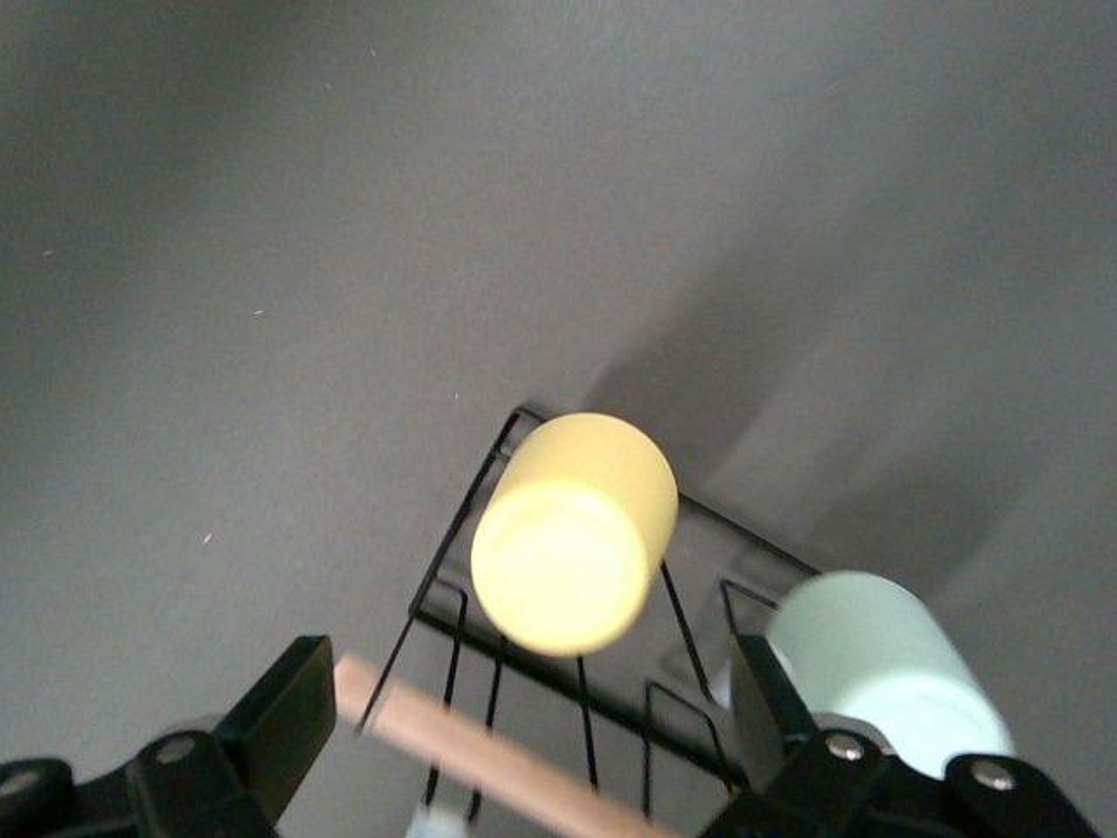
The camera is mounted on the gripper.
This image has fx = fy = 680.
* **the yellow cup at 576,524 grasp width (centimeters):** 6
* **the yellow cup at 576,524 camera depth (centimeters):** 21
